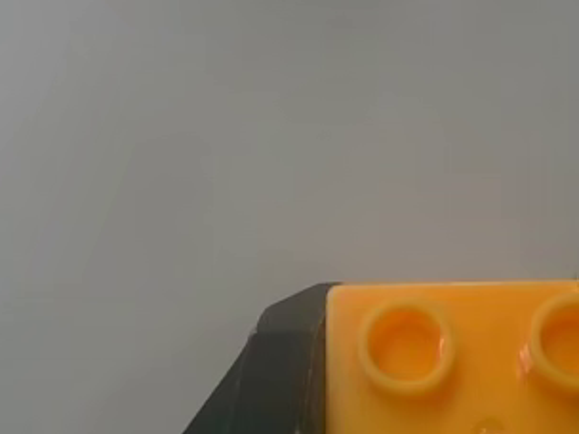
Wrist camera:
By my estimate, the spot at pixel column 553, row 288 is 7.4 cm from the camera.
By my estimate, the spot at pixel column 267, row 374 is 7.2 cm from the camera.
By my estimate, the spot at pixel column 429, row 398 is 7.1 cm from the camera.
By my estimate, the spot at pixel column 282, row 343 is 7.7 cm from the camera.
